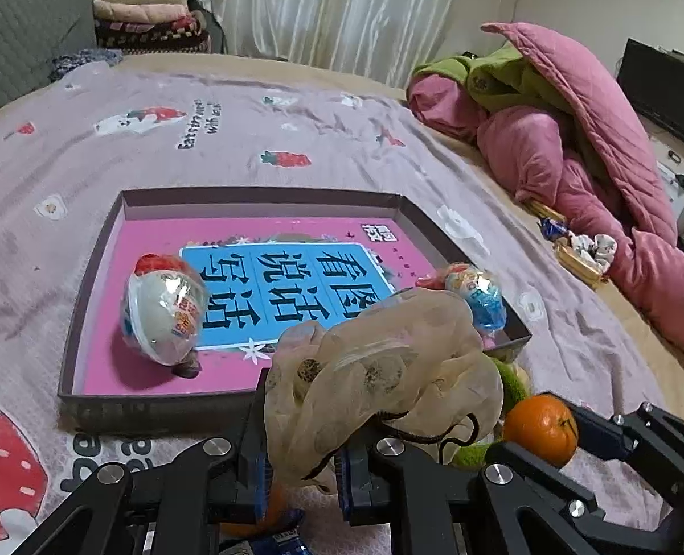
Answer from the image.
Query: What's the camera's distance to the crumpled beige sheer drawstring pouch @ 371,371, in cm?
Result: 8.4 cm
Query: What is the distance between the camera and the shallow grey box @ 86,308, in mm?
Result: 174 mm
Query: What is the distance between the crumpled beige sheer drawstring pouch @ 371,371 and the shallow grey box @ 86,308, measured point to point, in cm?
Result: 18.6 cm
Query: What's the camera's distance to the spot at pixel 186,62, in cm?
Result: 102.4 cm
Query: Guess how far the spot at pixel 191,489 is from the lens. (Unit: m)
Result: 0.060 m
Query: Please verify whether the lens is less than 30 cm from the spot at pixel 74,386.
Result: yes
